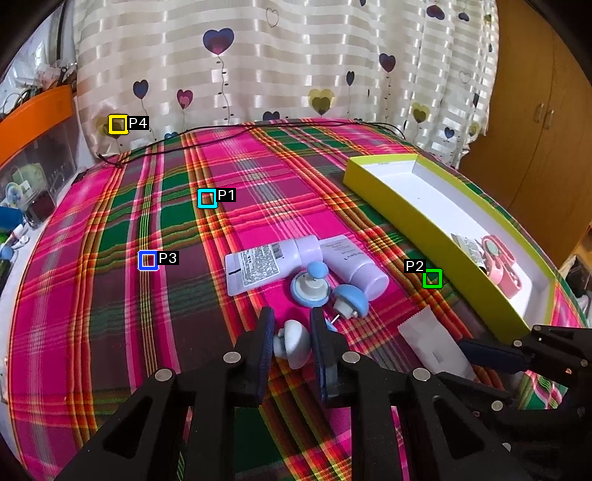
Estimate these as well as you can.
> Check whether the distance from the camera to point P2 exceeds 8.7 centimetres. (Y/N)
Y
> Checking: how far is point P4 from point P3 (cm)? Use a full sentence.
distance from point P4 to point P3 is roughly 40.0 centimetres
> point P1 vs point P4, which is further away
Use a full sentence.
Between point P1 and point P4, the greater distance from the camera belongs to point P4.
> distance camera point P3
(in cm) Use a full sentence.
By my estimate, point P3 is 16.7 centimetres from the camera.
